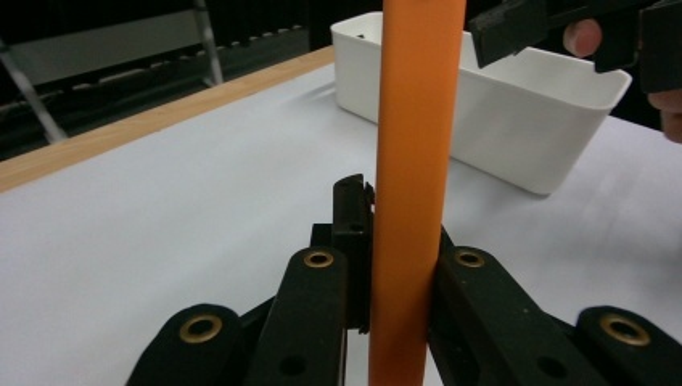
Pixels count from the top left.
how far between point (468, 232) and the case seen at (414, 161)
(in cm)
24.2 cm
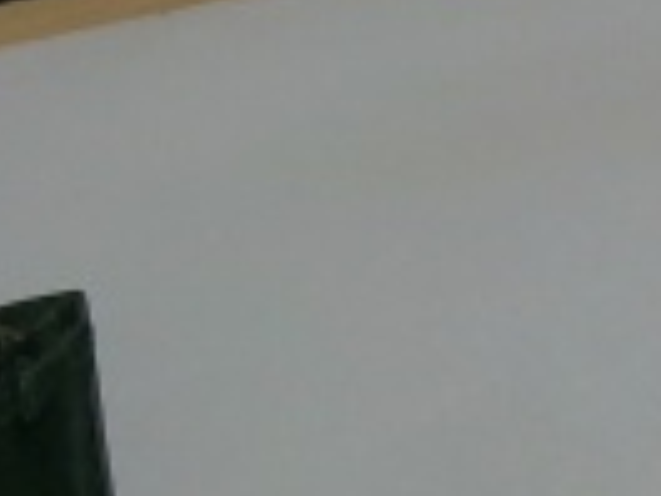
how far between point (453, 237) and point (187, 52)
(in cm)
15.4 cm
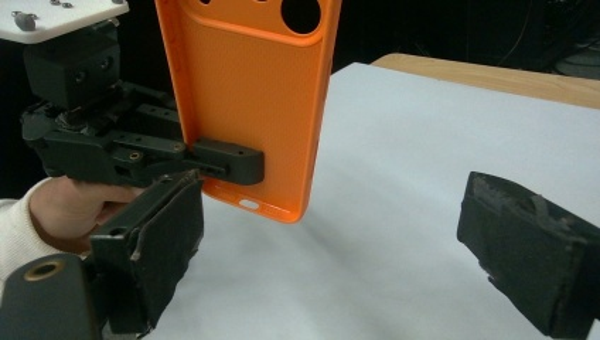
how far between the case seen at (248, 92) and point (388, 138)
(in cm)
28.2 cm
